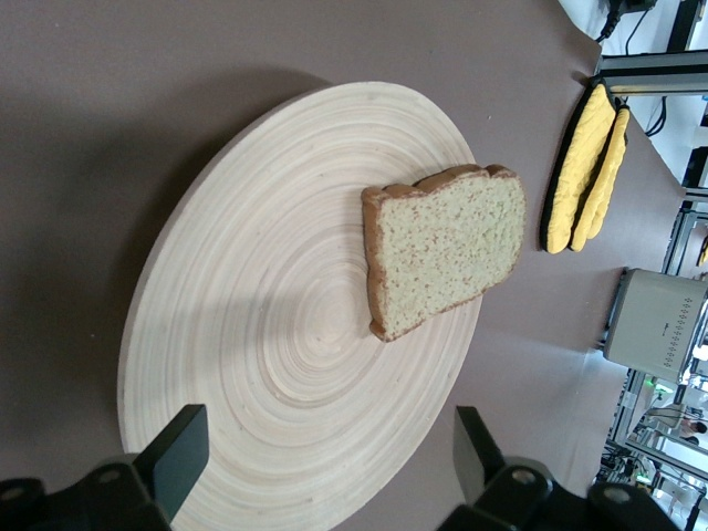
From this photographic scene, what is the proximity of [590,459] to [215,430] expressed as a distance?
1.554 meters

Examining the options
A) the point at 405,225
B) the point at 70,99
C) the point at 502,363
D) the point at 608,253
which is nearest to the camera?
the point at 70,99

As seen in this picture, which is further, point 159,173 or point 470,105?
point 470,105

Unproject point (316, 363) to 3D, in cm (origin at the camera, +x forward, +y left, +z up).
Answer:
(30.1, 2.8, -6.5)

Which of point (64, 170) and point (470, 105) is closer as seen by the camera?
point (64, 170)

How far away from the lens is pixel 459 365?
0.393 metres

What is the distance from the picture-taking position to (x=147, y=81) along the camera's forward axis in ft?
0.624

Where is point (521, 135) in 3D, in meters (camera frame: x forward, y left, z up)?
(0.475, -0.183, 0.150)

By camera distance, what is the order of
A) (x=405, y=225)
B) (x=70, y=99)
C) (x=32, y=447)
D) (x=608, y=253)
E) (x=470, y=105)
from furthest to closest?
1. (x=608, y=253)
2. (x=470, y=105)
3. (x=405, y=225)
4. (x=32, y=447)
5. (x=70, y=99)

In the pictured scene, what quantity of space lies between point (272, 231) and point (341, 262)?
68 mm

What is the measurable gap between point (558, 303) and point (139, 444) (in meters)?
0.693

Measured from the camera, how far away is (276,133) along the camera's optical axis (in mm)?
198

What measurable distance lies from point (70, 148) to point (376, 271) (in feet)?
0.622

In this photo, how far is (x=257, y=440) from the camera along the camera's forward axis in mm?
267

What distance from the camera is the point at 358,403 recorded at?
339 millimetres

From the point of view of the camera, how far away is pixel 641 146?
0.903m

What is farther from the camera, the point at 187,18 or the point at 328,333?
the point at 328,333

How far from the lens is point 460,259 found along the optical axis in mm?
332

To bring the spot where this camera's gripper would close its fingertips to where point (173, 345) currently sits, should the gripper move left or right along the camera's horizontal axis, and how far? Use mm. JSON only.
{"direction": "left", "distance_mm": 75}

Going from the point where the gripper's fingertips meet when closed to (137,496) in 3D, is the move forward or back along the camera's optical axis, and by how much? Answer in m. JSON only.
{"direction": "back", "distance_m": 0.069}

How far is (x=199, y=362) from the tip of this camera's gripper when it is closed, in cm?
9.1

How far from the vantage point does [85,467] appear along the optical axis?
0.211 meters

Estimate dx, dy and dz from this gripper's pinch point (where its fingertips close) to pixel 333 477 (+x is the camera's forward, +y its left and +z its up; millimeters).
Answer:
(156, 8, -93)

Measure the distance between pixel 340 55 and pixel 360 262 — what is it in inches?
5.32

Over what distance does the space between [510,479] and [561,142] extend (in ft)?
1.838

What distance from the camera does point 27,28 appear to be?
0.157 meters

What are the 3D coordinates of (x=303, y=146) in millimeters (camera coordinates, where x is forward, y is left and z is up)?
(222, 28, 64)
